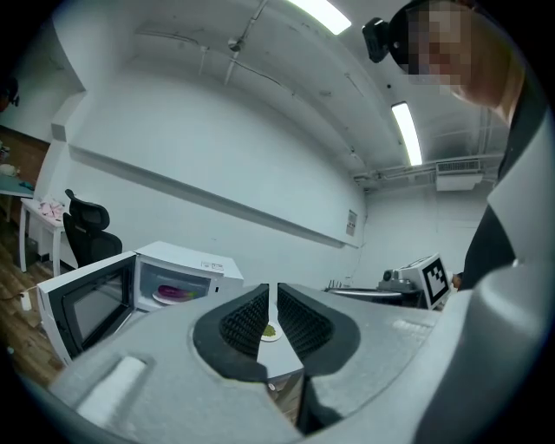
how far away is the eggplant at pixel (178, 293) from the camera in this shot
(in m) The camera is 0.456m from the eggplant at pixel (178, 293).
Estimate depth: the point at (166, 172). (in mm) 1103mm from the camera.
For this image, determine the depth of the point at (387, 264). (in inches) Its depth is about 92.1in.
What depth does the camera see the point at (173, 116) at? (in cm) 106.4cm or so.
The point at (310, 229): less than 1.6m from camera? no
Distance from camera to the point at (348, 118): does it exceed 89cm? yes
